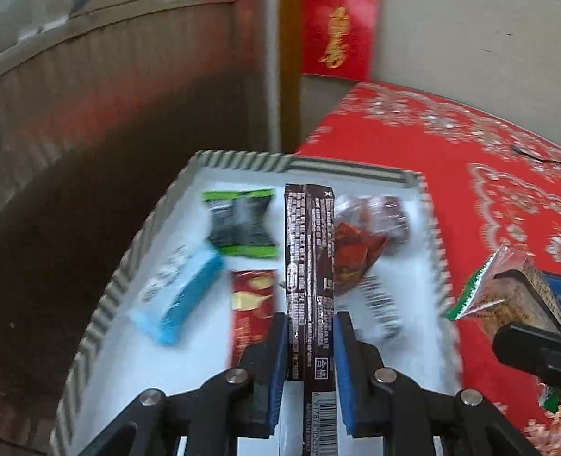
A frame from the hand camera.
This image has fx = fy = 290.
- Looking at this photo, what's the depth of point column 373, row 115?
- It's about 42.8 cm away.
- Tell me the distance from the viewpoint to point column 327, row 84.
- Depth: 65.8 cm.
- What's the distance to point column 393, row 182 from the camera position?
- Close to 25.4 cm.
- Can you tell how far point column 137, row 245 is from the camera?
- Maybe 19.7 cm.
- When you look at this photo, can you tell me which of the two, point column 251, row 148 or point column 379, row 305, is positioned farther away from the camera that took it?
- I'd go with point column 251, row 148.
- Work out how far point column 344, row 13 is from the camera's viewpoint.
- The depth is 50.9 cm.
